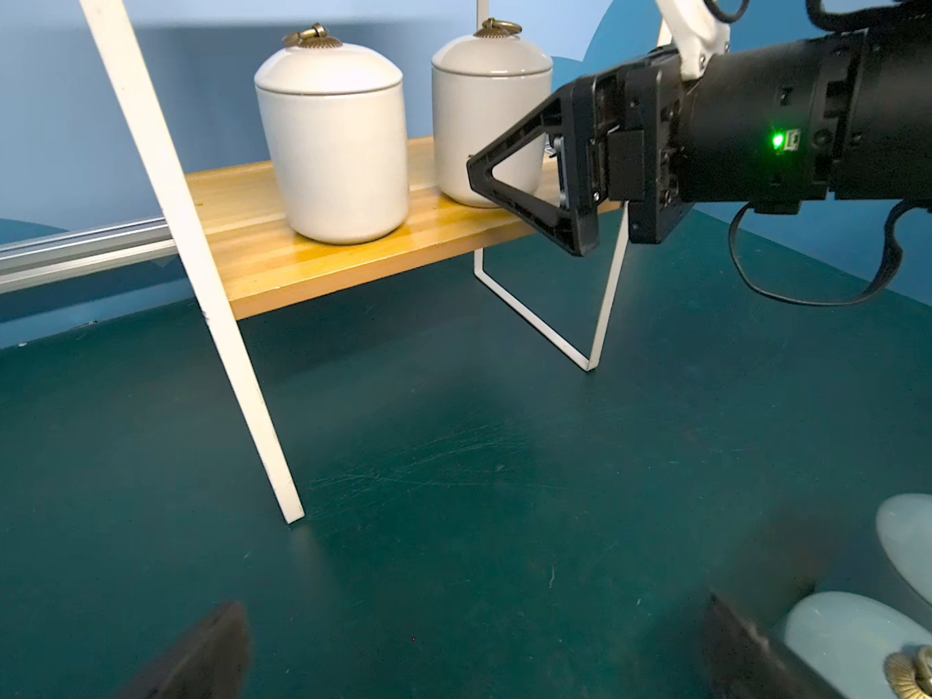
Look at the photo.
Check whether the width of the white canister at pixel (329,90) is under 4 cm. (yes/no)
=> No.
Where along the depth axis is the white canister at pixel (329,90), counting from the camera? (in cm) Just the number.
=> 21.0
